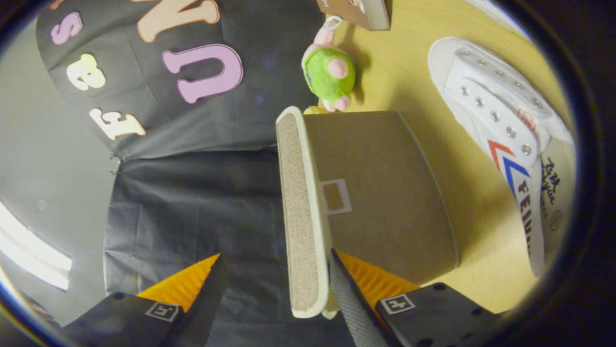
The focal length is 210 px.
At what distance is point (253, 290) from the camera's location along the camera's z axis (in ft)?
2.28

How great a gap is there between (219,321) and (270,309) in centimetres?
23.6

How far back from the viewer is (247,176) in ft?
3.28

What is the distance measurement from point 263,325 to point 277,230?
1.600 feet

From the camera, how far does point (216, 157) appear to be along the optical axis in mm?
1055

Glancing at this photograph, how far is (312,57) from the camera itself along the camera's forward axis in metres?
0.37

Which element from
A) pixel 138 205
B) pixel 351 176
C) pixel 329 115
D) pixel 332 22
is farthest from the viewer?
pixel 138 205

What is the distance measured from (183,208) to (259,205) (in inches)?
15.31

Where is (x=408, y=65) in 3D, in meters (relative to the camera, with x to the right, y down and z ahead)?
(0.158, -0.183, 0.248)

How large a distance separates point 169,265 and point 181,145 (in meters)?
0.77

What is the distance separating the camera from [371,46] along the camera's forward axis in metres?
0.31

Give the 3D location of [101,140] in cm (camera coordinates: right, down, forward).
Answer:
(-138.5, -27.5, 87.1)

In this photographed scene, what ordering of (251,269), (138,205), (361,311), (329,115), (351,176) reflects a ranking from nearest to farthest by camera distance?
(361,311) < (351,176) < (329,115) < (251,269) < (138,205)

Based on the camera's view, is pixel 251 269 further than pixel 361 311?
Yes

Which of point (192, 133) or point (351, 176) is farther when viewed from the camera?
point (192, 133)

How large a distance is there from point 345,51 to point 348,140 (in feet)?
1.11

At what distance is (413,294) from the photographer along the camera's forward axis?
2.83 inches

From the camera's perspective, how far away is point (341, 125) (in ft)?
0.87

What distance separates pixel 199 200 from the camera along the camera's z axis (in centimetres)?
90.7

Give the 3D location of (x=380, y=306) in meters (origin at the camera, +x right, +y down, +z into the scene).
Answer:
(0.035, 0.066, 0.070)

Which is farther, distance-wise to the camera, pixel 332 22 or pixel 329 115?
pixel 332 22

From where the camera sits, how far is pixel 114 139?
0.90 metres

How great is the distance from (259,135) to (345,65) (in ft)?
2.59
